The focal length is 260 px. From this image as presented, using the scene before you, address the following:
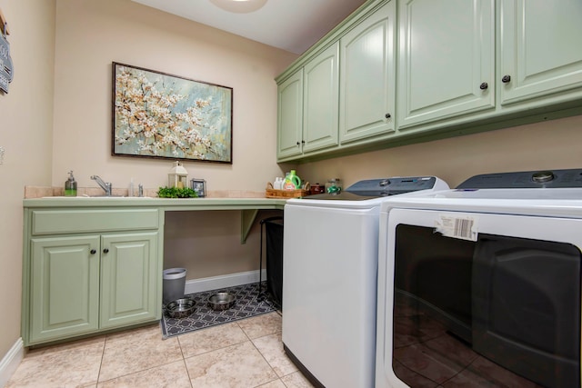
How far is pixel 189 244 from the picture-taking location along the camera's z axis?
8.25 ft

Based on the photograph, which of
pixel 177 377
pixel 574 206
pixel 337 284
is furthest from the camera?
pixel 177 377

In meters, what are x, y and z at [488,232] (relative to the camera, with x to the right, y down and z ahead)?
(0.51, 0.10, 0.69)

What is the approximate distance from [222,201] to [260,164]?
89 cm

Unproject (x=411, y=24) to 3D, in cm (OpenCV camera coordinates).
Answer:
(69, -97, 151)

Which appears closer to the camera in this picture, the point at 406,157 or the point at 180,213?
the point at 406,157

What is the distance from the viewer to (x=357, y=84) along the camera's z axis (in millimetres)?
1877

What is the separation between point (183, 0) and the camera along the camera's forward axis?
7.25ft

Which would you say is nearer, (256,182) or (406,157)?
(406,157)

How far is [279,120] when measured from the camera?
113 inches

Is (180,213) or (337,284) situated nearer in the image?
(337,284)

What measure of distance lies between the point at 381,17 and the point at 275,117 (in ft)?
4.89

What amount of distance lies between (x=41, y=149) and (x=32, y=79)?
434 mm

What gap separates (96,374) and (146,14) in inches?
105

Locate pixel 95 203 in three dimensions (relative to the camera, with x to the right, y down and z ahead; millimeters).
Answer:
(-1212, 62, 1635)

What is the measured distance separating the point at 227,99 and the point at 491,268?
253 centimetres

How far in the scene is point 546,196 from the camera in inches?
35.7

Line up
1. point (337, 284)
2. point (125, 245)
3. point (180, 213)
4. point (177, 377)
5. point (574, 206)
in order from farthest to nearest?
point (180, 213) → point (125, 245) → point (177, 377) → point (337, 284) → point (574, 206)

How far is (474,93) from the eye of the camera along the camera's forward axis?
126cm

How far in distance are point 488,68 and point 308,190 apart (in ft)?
5.38

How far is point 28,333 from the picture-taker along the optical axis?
4.87 feet

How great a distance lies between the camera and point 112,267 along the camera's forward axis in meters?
1.69

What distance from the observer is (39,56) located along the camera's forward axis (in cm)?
168
